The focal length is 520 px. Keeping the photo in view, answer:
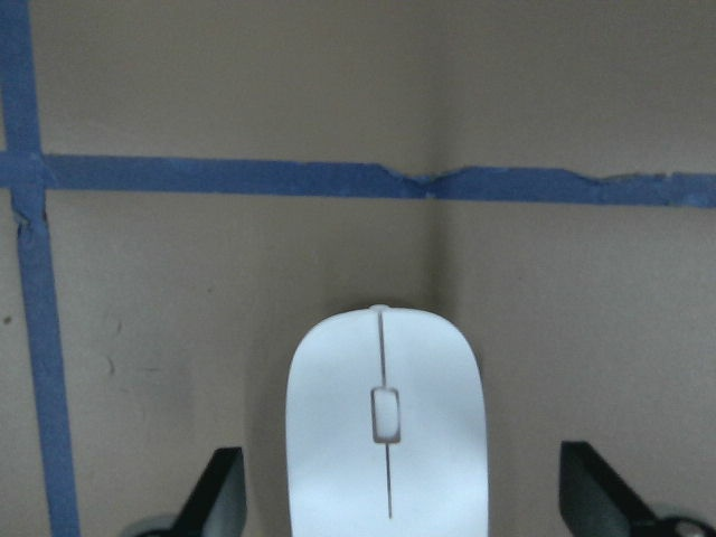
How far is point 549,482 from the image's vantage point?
0.175 metres

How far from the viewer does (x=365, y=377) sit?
145mm

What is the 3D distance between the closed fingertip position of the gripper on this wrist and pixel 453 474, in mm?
20

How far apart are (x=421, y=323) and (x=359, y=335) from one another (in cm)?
1.8

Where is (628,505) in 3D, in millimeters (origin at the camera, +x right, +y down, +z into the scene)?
(58, 51, 111)

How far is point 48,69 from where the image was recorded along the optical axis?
0.475 ft

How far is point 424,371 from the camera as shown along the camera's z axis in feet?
0.475

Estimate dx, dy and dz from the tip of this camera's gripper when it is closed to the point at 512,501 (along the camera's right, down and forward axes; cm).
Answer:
(4.0, 2.1, 1.6)

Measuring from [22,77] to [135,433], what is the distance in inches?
4.41

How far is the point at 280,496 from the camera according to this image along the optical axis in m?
0.175

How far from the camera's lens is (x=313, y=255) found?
0.515 feet

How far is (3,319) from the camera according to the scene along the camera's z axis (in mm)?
160

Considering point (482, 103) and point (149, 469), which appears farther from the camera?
point (149, 469)

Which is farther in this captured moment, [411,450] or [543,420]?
[543,420]

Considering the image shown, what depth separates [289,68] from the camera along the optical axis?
0.478ft

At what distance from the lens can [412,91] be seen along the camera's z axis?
0.147 metres

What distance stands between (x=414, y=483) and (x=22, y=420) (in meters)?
0.127

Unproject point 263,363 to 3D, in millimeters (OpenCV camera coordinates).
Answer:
(-31, 30, 164)

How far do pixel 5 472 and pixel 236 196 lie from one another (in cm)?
12.3

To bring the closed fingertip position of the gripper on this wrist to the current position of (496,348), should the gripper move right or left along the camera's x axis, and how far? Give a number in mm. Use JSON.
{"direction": "right", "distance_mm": 31}

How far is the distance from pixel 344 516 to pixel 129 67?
140mm

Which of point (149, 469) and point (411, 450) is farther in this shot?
point (149, 469)

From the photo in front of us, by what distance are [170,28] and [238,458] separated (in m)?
0.119

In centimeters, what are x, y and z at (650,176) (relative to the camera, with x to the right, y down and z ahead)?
(8.6, -2.7, 15.3)

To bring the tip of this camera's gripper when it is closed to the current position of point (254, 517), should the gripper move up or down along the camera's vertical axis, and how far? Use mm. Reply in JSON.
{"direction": "down", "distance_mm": 27}
